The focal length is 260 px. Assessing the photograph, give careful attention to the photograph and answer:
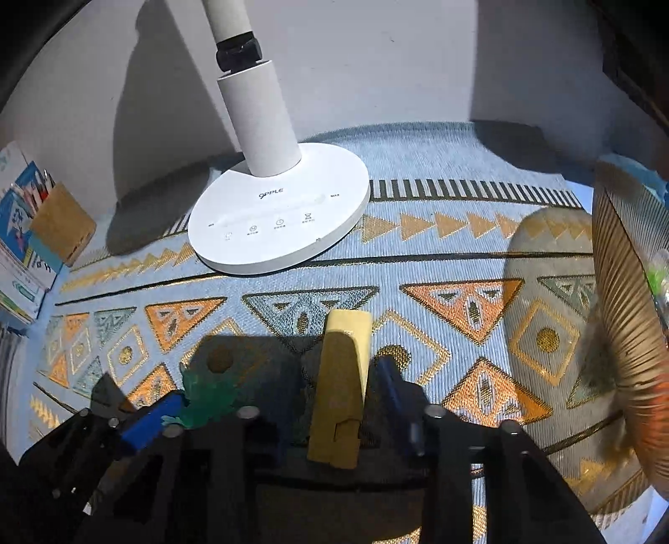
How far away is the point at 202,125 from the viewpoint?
21.6cm

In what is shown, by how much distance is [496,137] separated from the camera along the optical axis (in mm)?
208

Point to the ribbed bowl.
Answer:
[627,317]

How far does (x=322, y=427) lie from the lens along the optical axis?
0.343 feet

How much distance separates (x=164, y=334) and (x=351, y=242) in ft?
0.494

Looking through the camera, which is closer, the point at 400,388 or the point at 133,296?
the point at 400,388

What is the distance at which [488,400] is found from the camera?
108mm

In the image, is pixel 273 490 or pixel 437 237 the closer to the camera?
pixel 273 490

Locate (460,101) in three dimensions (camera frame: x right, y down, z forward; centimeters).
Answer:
(13.0, -20.5, 19.1)

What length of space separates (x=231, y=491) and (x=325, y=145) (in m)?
0.258

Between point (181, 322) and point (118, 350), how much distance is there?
0.077 m

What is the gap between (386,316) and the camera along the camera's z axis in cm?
14.1

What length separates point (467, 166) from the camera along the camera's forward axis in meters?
0.203

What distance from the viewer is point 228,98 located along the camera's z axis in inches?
5.44

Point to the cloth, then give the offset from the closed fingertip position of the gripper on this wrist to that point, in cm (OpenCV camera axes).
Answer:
(418, 250), offset (5.2, -6.6, 3.1)

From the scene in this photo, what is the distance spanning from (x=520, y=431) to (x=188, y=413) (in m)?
0.143

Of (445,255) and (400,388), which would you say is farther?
(445,255)

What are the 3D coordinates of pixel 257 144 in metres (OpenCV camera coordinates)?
(-0.065, -0.123, 0.176)

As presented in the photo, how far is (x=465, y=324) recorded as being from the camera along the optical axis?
0.131m
